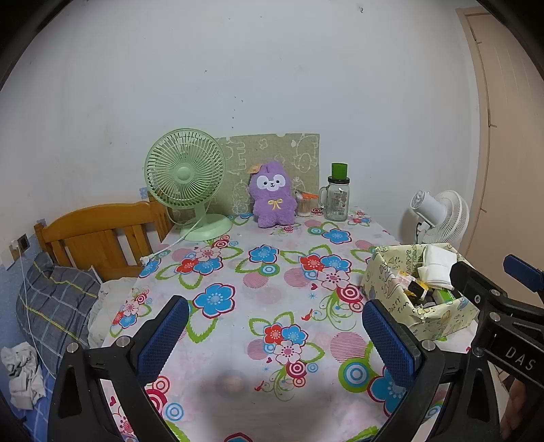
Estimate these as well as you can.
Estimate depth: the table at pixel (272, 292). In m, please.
~0.399 m
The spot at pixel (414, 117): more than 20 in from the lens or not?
Yep
